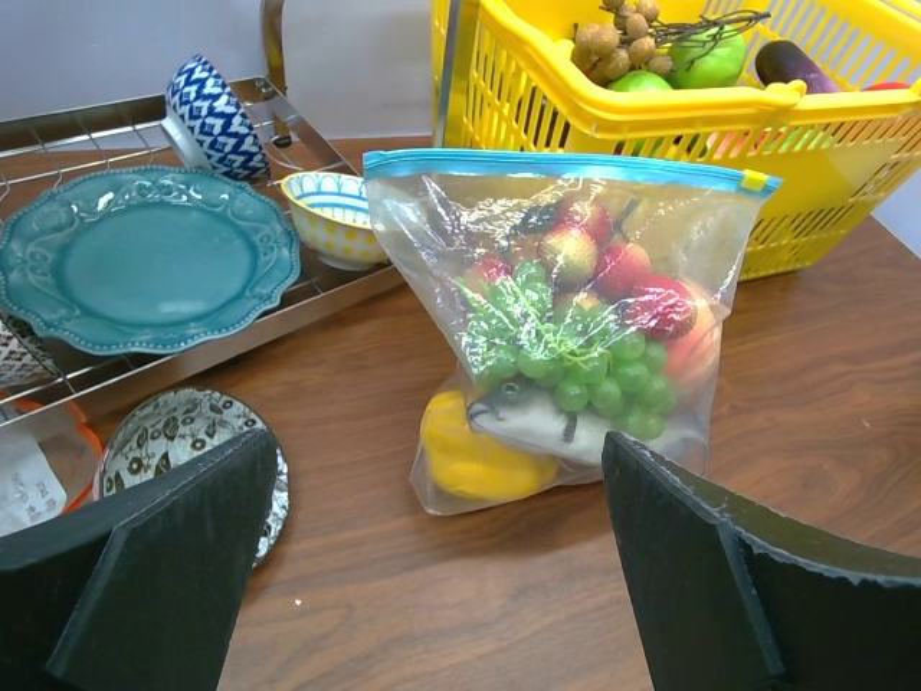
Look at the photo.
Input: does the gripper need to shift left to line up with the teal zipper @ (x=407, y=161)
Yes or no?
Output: Yes
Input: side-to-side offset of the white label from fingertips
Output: Left 273 mm
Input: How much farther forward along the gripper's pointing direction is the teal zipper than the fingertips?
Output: 179 mm
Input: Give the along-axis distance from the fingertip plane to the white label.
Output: 89 mm
